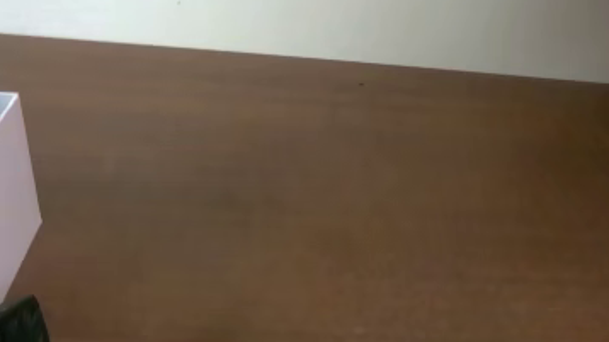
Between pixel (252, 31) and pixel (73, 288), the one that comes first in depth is pixel (73, 288).
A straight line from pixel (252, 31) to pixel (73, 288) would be 36 cm long.
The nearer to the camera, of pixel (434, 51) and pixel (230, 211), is pixel (230, 211).
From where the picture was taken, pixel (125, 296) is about 32 cm away.
